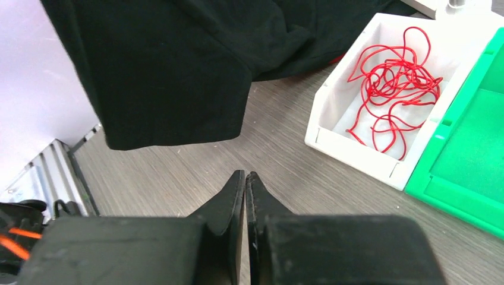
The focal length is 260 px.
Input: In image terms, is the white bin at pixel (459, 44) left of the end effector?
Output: No.
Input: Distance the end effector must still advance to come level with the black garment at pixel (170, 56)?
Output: 0.129 m.
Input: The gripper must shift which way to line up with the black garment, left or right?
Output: Left.
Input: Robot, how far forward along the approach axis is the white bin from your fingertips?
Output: 0.179 m.
